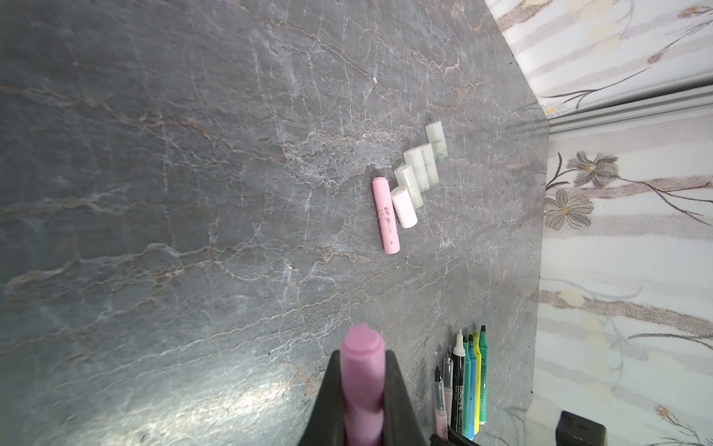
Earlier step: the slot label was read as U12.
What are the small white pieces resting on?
The grey marbled surface

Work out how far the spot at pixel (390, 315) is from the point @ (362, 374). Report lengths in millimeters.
Roughly 160 millimeters.

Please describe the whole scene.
A gripper is holding a pink object over a dark grey marbled surface. A pink marker-like object and some small white pieces lie near the middle, and a group of markers in several colours sits near the lower right. Behind the surface is a pale wall with a flower and branch pattern.

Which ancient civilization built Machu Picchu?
The Inca

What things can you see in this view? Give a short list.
Markers, small white blocks, a gripper, a grey marbled surface, a floral-patterned wall

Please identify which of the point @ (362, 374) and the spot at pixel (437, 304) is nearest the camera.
The point @ (362, 374).

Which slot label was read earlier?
U12

